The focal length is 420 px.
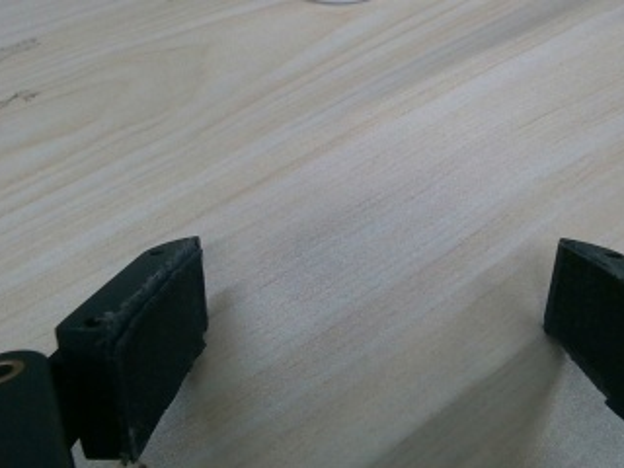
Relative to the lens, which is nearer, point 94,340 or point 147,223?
point 94,340

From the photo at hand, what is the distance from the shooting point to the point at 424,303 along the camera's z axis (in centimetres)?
13.6

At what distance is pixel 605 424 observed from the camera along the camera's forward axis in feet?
0.311

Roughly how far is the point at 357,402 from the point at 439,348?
30 millimetres

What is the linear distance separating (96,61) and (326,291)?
156 millimetres

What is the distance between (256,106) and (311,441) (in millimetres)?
131

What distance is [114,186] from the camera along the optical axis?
0.165 metres

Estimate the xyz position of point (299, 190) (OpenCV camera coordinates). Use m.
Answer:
(-0.004, -0.017, 0.160)

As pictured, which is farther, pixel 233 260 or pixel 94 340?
pixel 233 260

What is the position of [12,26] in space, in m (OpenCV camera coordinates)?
(-0.147, -0.102, 0.216)

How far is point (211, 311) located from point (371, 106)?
0.108m

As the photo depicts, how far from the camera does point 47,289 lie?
0.468 feet

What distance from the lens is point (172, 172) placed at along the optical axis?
0.167 metres

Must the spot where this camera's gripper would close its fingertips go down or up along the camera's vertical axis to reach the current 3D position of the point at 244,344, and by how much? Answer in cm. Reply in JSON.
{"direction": "down", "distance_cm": 2.5}

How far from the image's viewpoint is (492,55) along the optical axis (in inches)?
7.51

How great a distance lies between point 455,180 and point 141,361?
0.126 meters

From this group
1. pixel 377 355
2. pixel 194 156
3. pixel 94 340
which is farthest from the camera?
pixel 194 156

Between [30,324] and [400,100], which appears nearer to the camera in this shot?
[30,324]

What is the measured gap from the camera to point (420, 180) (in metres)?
0.159

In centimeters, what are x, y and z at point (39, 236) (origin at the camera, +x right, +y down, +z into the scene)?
(-9.7, 0.1, 15.6)

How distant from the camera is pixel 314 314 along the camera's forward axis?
5.39 inches

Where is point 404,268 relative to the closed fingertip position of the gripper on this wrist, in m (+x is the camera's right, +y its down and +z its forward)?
(0.014, 0.005, 0.031)

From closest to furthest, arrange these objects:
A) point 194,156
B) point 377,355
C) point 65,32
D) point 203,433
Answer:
1. point 203,433
2. point 377,355
3. point 194,156
4. point 65,32

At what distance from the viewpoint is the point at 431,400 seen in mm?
123

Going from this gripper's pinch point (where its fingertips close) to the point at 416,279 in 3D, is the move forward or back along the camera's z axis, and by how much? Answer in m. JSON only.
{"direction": "forward", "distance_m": 0.029}

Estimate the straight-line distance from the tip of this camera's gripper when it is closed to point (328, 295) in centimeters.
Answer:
3.3

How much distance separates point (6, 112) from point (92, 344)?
169mm
